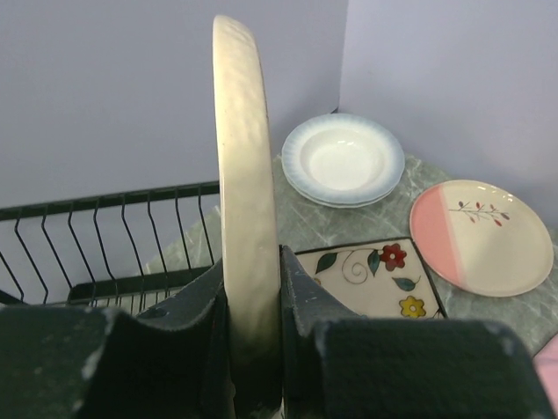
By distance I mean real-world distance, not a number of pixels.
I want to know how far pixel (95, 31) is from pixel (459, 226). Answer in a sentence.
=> The distance is about 55.5 cm.
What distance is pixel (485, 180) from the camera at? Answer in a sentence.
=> I'd estimate 62.0 cm.
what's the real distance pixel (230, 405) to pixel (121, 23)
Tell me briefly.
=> Around 37.1 cm, point to point.
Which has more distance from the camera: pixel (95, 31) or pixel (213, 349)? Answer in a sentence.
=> Pixel (95, 31) sits farther back.
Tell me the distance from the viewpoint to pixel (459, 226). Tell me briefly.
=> 55.3 cm, roughly.
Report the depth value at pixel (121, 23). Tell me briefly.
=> Close to 33.7 cm.
